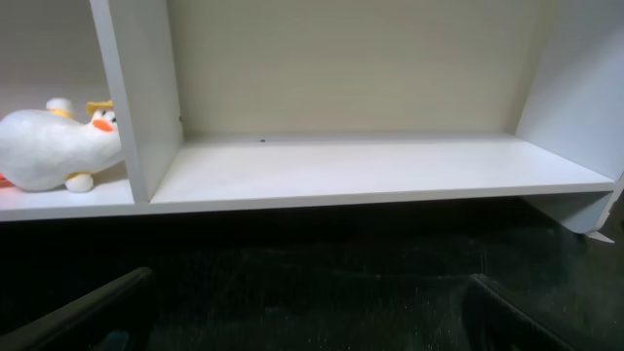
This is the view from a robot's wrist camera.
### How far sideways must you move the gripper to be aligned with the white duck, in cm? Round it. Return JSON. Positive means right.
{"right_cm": -23}

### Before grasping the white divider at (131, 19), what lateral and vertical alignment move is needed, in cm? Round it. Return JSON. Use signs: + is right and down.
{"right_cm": -16, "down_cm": -6}

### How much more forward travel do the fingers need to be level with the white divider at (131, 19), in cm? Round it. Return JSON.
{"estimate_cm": 23}

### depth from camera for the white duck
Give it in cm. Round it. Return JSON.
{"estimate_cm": 28}

